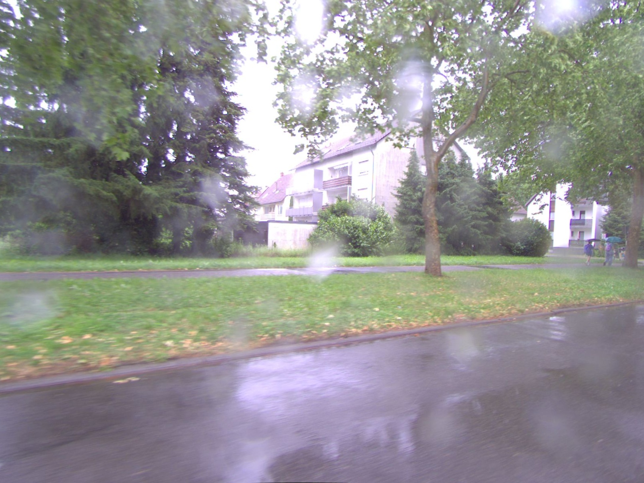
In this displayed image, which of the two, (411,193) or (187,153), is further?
(411,193)

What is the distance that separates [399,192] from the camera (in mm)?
35646

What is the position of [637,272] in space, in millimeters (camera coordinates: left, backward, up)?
(-14124, -18420, -1334)

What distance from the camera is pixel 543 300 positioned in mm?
9762

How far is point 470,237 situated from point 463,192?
162 inches

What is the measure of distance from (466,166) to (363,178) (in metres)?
10.1

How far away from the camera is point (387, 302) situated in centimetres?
823

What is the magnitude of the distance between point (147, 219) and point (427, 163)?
1647 cm

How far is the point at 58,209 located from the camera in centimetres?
1828

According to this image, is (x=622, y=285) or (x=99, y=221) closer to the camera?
(x=622, y=285)

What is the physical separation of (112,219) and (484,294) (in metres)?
19.1

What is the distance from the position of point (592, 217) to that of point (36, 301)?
212 feet

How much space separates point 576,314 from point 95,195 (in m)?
17.7

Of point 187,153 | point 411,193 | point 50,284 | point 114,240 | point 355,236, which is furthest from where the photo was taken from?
point 411,193

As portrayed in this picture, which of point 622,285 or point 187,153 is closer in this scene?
point 622,285

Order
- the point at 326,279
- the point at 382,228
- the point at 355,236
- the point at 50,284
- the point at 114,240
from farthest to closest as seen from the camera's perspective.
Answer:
the point at 382,228
the point at 355,236
the point at 114,240
the point at 326,279
the point at 50,284

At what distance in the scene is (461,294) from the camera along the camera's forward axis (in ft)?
32.3

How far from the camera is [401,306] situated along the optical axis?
7967mm

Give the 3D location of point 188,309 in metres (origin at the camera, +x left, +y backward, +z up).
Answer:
(2.25, -6.57, -1.10)

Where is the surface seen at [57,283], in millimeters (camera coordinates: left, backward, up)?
(5503, -7989, -852)

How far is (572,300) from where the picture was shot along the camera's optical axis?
10.3 metres

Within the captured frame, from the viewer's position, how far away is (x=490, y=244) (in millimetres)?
39925

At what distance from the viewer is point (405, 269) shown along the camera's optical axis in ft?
46.6
